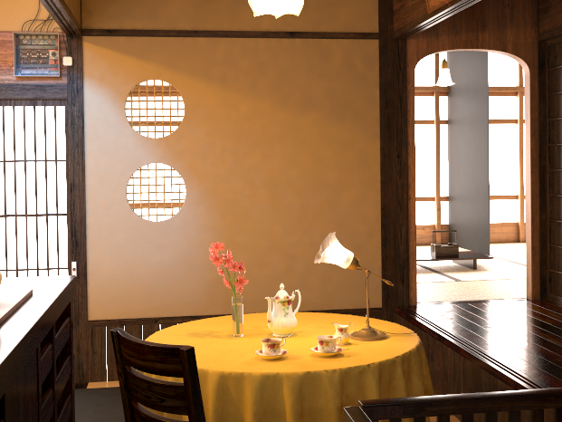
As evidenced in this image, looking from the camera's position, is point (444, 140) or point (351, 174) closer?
point (351, 174)

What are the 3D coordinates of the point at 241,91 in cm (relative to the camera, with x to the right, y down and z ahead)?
(-29, -86, 580)

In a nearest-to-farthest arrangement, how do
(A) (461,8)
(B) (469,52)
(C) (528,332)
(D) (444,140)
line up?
(A) (461,8) < (C) (528,332) < (B) (469,52) < (D) (444,140)

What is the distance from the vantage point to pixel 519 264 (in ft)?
27.4

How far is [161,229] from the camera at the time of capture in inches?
227

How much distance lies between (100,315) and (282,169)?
166 centimetres

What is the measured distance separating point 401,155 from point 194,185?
1.56 meters

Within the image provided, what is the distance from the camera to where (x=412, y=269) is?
238 inches

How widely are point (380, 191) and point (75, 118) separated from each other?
2.27 metres

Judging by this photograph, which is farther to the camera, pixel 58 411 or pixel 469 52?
pixel 469 52

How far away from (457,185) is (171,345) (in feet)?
26.3

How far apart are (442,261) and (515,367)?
4570 millimetres

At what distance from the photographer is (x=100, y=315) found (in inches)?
226

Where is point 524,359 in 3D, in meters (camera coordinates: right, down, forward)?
(1.33, 0.81, 4.37)

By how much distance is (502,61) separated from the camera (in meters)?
15.0

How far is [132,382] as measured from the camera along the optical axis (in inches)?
109

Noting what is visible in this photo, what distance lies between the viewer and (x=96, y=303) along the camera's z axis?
5.74 metres

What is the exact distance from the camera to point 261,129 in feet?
19.1

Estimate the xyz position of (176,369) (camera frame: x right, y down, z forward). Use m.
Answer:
(-0.33, 0.50, 2.57)

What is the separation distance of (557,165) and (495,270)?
86.0 inches

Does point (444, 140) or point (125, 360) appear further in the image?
point (444, 140)

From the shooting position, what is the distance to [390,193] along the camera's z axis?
19.6 feet

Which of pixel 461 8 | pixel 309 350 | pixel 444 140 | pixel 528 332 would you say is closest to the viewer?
pixel 309 350
